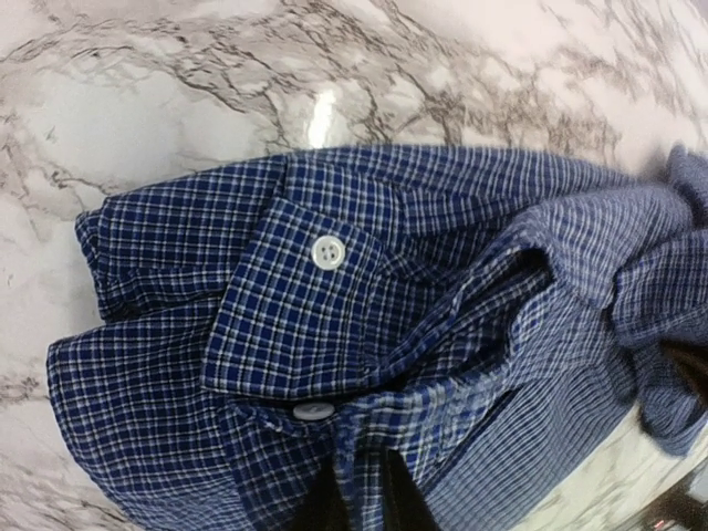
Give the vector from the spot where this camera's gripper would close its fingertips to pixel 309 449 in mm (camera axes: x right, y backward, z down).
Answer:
(-18, -17, 4)

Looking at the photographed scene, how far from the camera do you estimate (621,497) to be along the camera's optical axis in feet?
1.03

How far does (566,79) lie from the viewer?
195 millimetres

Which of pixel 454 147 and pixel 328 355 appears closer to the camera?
pixel 328 355

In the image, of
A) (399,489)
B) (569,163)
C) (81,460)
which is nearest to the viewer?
(399,489)

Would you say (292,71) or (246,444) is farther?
(292,71)

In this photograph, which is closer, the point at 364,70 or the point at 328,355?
the point at 328,355

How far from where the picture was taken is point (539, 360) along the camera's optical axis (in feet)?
0.61

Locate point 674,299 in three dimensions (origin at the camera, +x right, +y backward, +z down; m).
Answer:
(0.185, -0.167, 0.015)

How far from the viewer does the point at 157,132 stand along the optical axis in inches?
5.18

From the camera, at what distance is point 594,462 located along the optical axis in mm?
269

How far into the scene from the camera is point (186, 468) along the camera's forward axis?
117 millimetres

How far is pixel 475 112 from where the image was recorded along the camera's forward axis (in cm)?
17.6

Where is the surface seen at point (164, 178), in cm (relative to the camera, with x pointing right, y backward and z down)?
(-8.1, -13.6, -3.9)

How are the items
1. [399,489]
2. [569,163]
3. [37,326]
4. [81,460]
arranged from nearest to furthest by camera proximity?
[399,489], [81,460], [37,326], [569,163]

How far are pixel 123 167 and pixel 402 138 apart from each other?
0.409 feet

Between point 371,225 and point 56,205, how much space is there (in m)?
0.14

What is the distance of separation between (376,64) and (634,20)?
0.28 m

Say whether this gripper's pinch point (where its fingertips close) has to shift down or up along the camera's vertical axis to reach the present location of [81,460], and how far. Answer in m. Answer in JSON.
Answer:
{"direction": "down", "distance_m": 0.018}

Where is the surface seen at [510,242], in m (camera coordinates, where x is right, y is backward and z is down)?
(0.056, -0.131, -0.011)

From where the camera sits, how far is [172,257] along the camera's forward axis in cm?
12.5

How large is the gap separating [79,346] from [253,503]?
0.266ft

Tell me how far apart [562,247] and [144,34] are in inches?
8.10

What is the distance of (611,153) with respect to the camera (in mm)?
217

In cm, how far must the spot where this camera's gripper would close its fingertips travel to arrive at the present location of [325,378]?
4.0

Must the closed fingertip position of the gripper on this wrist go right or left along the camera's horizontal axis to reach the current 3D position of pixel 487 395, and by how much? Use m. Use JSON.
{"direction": "right", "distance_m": 0.041}

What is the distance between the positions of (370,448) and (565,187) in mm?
159
